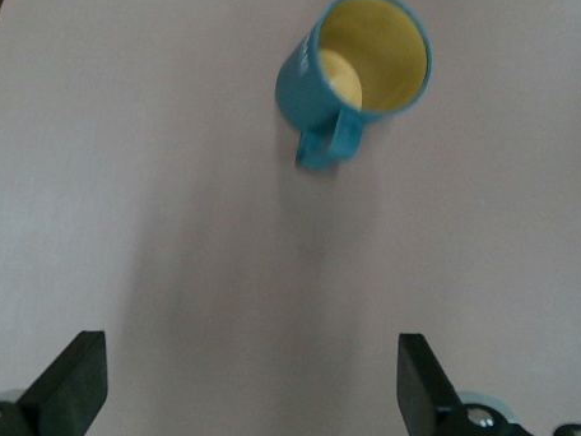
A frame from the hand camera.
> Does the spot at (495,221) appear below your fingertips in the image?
No.
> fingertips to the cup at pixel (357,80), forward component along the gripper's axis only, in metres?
Roughly 0.22 m ahead of the tips.
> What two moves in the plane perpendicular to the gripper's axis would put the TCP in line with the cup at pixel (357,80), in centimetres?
Shift 7 cm right and 10 cm up.
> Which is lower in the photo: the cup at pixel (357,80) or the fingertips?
The fingertips are lower in the photo.
